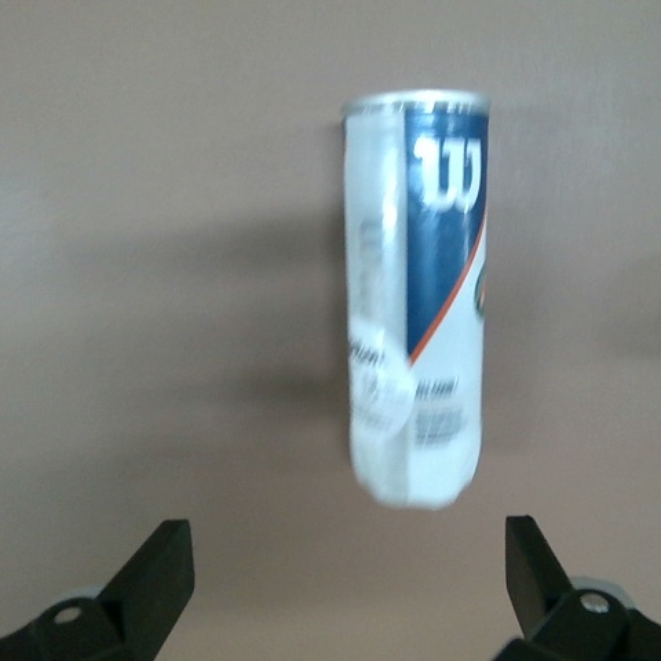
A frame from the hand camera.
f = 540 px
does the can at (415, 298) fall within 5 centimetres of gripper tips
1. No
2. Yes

1

